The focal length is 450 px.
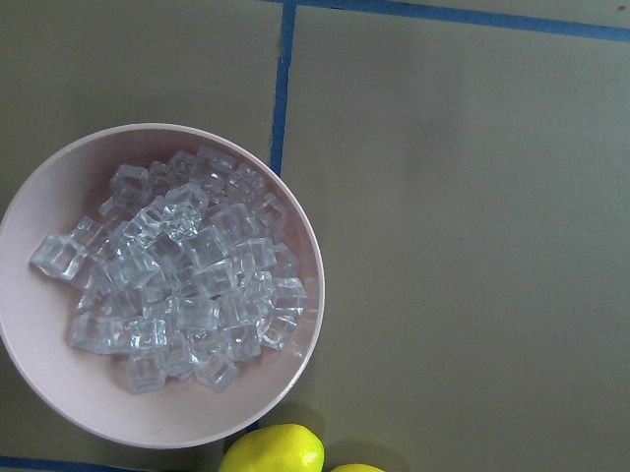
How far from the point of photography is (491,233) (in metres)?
0.374

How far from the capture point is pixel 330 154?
364 mm

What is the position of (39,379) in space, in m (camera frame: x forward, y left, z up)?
(0.284, 0.173, -0.091)

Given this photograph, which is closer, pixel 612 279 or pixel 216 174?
pixel 216 174

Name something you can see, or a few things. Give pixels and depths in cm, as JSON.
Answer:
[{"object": "ice", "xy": [178, 285], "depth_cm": 31.6}, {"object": "pink bowl", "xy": [258, 386], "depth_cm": 31.6}]

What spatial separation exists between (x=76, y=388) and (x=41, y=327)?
47mm

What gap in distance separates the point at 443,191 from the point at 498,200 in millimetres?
46

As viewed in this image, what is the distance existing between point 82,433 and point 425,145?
0.373m

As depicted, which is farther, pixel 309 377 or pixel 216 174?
pixel 309 377

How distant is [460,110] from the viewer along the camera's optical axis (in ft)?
1.190

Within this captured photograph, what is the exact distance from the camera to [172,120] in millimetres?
359

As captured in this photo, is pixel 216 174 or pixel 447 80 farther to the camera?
pixel 447 80

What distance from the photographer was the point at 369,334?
380 millimetres

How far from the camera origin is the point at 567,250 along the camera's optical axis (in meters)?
0.376

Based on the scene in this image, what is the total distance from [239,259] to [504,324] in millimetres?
229

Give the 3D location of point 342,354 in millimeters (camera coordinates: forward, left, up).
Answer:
(381, -22, -101)

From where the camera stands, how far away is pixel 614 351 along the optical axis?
387mm

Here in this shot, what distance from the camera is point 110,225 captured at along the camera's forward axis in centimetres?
32.6
